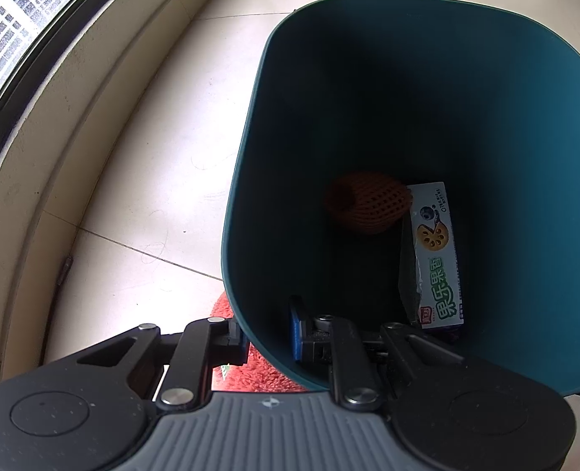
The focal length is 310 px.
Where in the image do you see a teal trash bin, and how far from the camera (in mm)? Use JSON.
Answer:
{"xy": [398, 76], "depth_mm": 237}

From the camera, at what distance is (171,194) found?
0.497m

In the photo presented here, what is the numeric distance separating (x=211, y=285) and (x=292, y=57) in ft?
1.093

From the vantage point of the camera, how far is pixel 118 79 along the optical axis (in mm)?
531

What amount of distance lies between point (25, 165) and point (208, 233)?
0.355m

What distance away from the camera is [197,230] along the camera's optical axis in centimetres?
46.6

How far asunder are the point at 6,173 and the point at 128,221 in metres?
0.248

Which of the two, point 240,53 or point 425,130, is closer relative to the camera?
point 425,130

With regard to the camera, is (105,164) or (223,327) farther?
(105,164)

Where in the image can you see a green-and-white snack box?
[436,256]

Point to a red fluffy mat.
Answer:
(264, 373)

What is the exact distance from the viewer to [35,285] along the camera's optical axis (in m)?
0.438

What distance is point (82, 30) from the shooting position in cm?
42.1

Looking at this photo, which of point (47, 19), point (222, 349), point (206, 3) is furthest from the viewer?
point (206, 3)

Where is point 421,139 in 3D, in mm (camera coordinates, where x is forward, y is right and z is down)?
(298, 138, -99)

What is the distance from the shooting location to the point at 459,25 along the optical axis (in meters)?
0.172

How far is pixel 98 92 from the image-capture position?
1.617 ft

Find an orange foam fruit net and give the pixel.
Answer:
[369,204]

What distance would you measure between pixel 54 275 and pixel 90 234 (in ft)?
0.373

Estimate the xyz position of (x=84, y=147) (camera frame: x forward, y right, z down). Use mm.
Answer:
(500, -396, -172)

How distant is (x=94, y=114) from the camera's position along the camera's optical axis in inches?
19.78
